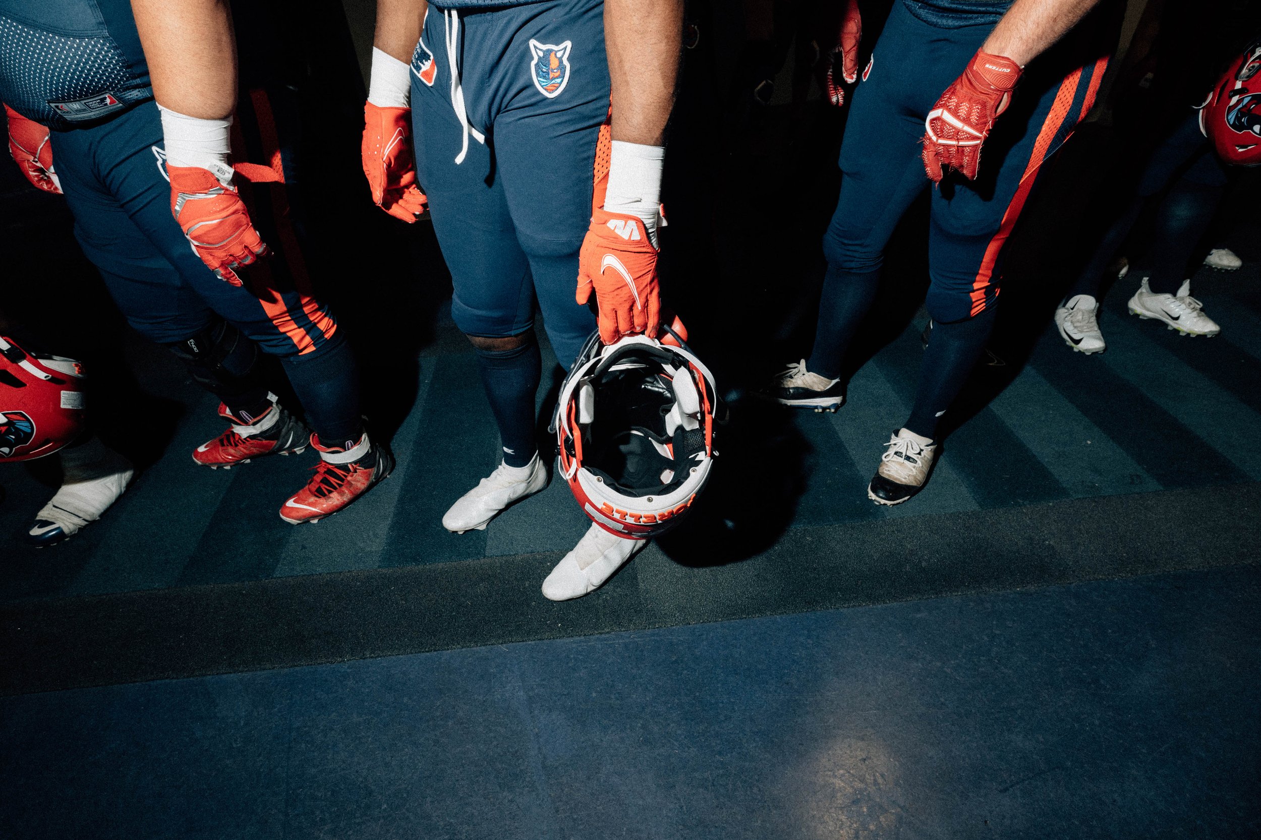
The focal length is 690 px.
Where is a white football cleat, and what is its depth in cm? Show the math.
Location: (81, 492)
Endpoints: (37, 545), (115, 452)
Apparent size = √((115 − 37)² + (545 − 452)²) = 121 px
Real size ≈ 23.4 cm
Distance from the camera = focal length × real size / apparent size = 690 × 23.4 / 121 = 133.4 cm
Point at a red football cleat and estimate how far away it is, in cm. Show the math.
Location: (253, 438)
Endpoints: (193, 454), (301, 424)
Apparent size = √((301 − 193)² + (454 − 424)²) = 112 px
Real size ≈ 23.1 cm
Distance from the camera = focal length × real size / apparent size = 690 × 23.1 / 112 = 142.3 cm
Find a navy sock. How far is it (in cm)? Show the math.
Location: (947, 368)
Endpoints: (914, 431), (990, 305)
Apparent size = √((990 − 914)² + (431 − 305)²) = 147 px
Real size ≈ 24.8 cm
Distance from the camera = focal length × real size / apparent size = 690 × 24.8 / 147 = 116.4 cm
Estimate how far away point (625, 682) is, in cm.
102.0
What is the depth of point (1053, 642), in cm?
103.6
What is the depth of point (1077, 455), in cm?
134.7
